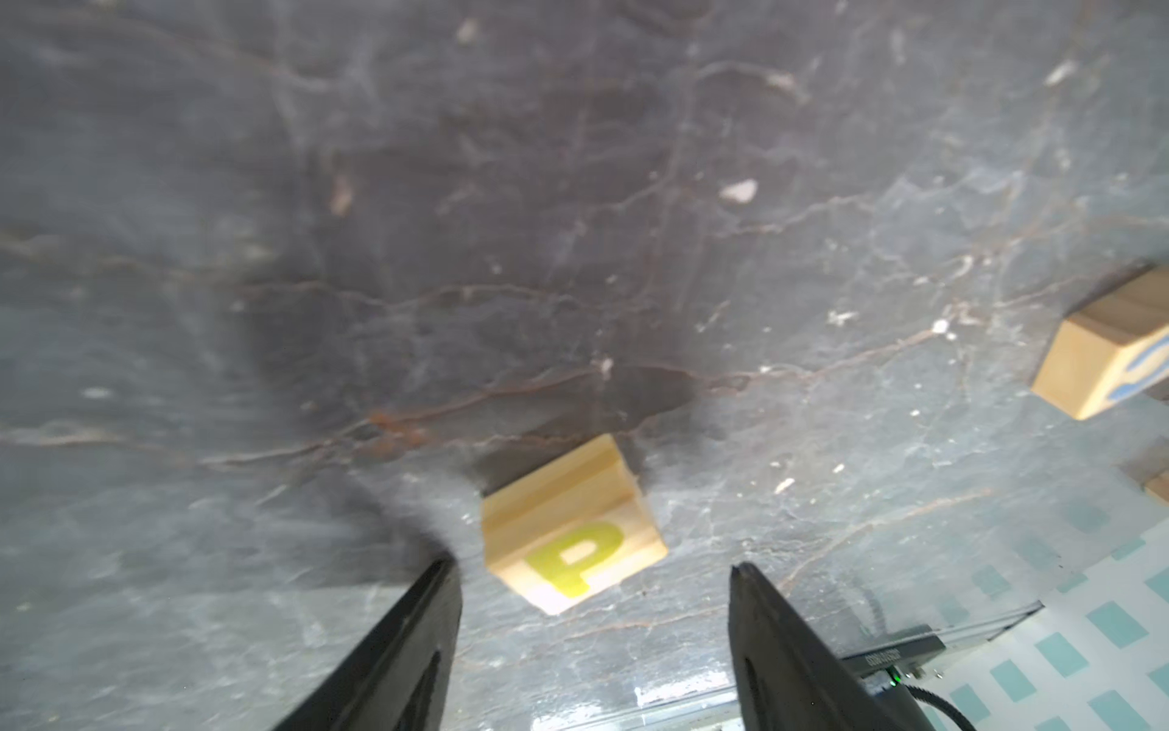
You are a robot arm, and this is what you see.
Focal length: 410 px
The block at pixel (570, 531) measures 1.2 inches across.
